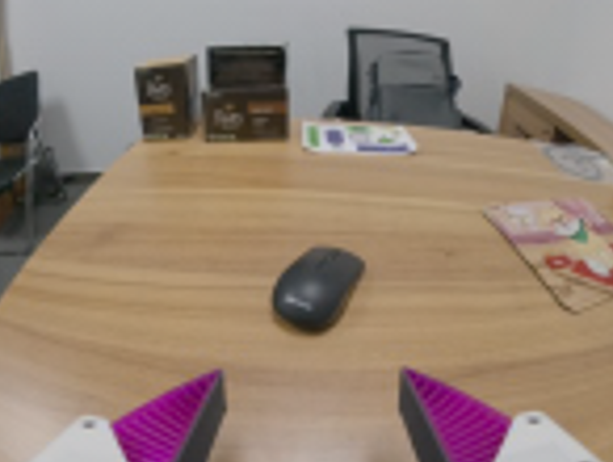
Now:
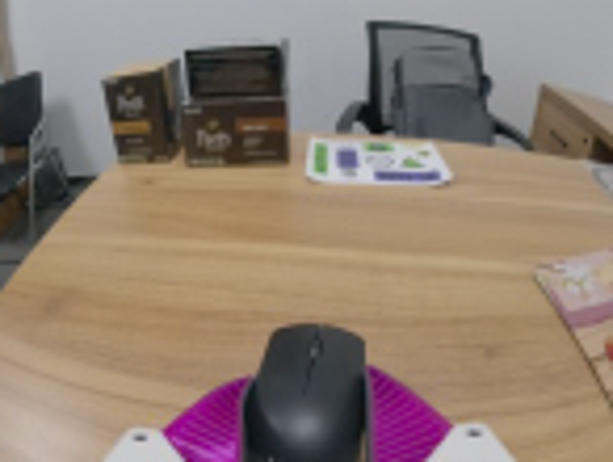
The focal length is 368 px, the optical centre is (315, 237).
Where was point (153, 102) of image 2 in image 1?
[178, 89]
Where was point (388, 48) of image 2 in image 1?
[366, 52]
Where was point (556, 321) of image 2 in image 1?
[501, 240]
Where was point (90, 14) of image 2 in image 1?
[87, 18]
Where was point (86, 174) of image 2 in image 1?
[80, 171]
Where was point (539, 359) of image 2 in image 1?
[487, 260]
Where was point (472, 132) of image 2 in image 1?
[439, 122]
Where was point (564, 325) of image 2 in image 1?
[508, 242]
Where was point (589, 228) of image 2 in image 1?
[534, 186]
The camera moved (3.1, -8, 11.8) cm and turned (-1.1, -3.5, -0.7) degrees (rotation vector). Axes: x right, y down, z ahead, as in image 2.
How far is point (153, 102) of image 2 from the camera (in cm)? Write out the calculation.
Match in image 1: (178, 89)
Lens distortion: too large to triangulate
Depth: about 46.0 cm
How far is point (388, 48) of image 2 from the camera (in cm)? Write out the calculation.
Match in image 1: (366, 52)
Lens distortion: too large to triangulate
Depth: about 111.6 cm
